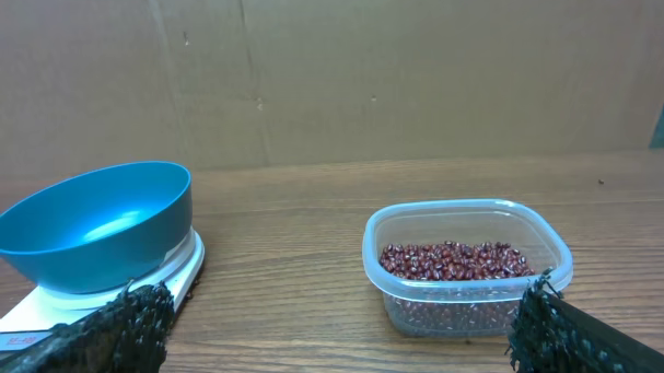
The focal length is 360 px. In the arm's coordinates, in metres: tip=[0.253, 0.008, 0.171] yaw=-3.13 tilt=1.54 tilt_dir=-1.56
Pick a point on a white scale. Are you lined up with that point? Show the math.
White scale: pixel (49, 307)
Going straight down, the gripper lands: below the picture
Offset right in the picture ~ -0.284 m
Offset up in the picture ~ 0.163 m
Picture right, in the arm's axes = (cos(yaw), sin(yaw)) = (cos(-3.13), sin(-3.13)) = (-1.000, -0.012)
Picture up, in the arm's axes = (-sin(yaw), cos(yaw)) = (0.012, -1.000)
Move = offset right * picture right + offset up * picture up = -0.284 * (-1.000, -0.012) + 0.163 * (0.012, -1.000) = (0.286, -0.160) m
Goal = tip + move = (0.253, 0.008) + (0.286, -0.160) = (0.539, -0.152) m
Distance to move = sqrt(0.286**2 + (-0.160)**2) = 0.328 m
Lined up (within 0.02 m)? 0.328 >= 0.02, so no
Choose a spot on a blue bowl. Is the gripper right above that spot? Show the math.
Blue bowl: pixel (73, 223)
Going straight down, the gripper lands: below the picture
Offset right in the picture ~ -0.307 m
Offset up in the picture ~ 0.248 m
Picture right, in the arm's axes = (cos(yaw), sin(yaw)) = (cos(-3.13), sin(-3.13)) = (-1.000, -0.012)
Picture up, in the arm's axes = (-sin(yaw), cos(yaw)) = (0.012, -1.000)
Move = offset right * picture right + offset up * picture up = -0.307 * (-1.000, -0.012) + 0.248 * (0.012, -1.000) = (0.310, -0.244) m
Goal = tip + move = (0.253, 0.008) + (0.310, -0.244) = (0.563, -0.236) m
Distance to move = sqrt(0.310**2 + (-0.244)**2) = 0.395 m
Lined up (within 0.02 m)? 0.395 >= 0.02, so no
